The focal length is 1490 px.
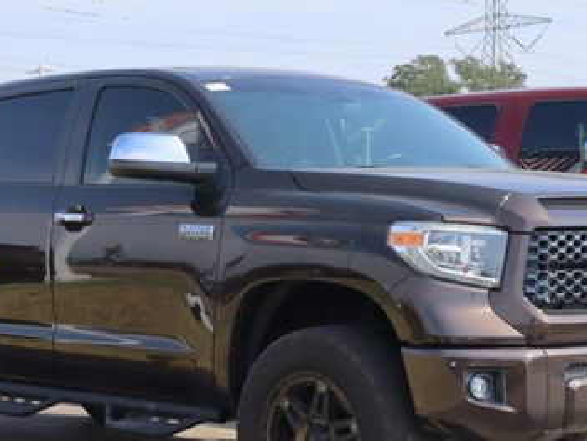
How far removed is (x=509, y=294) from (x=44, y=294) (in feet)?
8.22

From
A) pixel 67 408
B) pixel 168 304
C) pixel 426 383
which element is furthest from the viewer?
pixel 67 408

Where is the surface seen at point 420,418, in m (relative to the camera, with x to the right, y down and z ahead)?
(0.46, 0.73, 5.49)

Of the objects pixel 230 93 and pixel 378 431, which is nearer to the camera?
pixel 378 431

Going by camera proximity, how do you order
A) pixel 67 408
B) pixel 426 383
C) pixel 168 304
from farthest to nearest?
pixel 67 408 → pixel 168 304 → pixel 426 383

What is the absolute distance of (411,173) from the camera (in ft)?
20.0

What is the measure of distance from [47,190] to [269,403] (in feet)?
6.13

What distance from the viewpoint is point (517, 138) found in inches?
350

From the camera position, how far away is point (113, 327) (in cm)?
669

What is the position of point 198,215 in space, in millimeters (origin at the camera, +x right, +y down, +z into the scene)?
(-401, -21, 6325)

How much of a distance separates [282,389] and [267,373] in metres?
0.09

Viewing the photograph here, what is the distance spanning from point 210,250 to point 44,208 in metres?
1.20

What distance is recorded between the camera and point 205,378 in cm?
631

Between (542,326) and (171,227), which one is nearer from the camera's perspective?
(542,326)

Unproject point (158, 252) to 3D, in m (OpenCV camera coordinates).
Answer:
(-0.58, 0.14, 6.44)

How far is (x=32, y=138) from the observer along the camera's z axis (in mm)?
7455

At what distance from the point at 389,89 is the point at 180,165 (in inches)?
68.7

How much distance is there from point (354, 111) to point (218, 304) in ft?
4.33

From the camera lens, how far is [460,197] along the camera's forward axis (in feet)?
18.5

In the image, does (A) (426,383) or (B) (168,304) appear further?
(B) (168,304)

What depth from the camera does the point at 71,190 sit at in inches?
276

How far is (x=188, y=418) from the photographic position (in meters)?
6.43

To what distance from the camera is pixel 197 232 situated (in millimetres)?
6293
